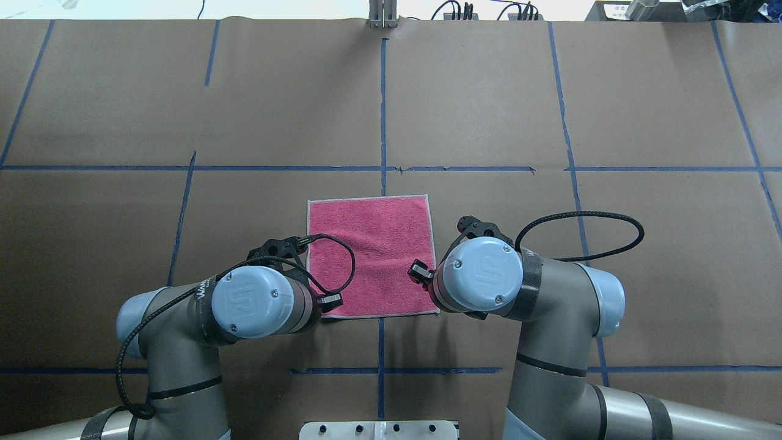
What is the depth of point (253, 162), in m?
0.900
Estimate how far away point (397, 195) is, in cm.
87.2
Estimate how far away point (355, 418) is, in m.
0.727
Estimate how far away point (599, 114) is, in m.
0.949
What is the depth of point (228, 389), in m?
0.739
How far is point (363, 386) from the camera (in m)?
0.745
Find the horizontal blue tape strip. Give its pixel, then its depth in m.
(3, 167), 0.890 m
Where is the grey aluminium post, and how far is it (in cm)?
(382, 13), 98.9 cm
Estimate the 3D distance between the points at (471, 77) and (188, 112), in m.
0.639
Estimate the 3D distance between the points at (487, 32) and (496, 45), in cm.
4.2
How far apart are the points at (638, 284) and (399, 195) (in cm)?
49.0
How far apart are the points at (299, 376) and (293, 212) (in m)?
0.310
